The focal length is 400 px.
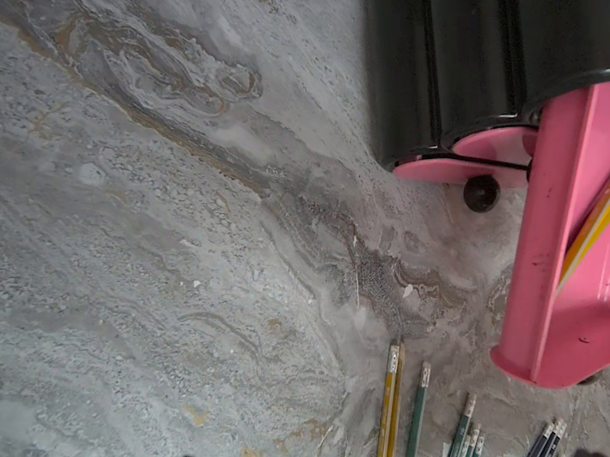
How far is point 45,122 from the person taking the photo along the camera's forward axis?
0.213 metres

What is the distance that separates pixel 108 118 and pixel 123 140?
12 millimetres

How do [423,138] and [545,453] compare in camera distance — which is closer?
[423,138]

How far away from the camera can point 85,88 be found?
8.76 inches

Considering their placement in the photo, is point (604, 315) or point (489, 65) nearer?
point (489, 65)

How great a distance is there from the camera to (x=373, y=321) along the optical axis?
0.933 ft

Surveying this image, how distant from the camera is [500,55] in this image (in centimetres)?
20.7

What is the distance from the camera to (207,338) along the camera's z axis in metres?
0.232

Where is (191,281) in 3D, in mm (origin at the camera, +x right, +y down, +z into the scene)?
(-59, 28, 233)

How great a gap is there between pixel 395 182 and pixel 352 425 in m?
0.172

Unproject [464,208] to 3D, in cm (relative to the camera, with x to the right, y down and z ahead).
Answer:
(14.8, -1.7, 34.6)

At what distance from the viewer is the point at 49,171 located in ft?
0.695

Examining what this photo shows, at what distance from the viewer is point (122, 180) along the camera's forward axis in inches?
8.83

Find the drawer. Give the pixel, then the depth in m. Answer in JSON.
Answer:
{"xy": [594, 313], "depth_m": 0.268}

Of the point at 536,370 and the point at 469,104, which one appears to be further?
the point at 469,104

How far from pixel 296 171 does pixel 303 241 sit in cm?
4.3

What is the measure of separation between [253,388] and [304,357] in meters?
0.036

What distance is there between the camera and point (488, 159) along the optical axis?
26.5 cm
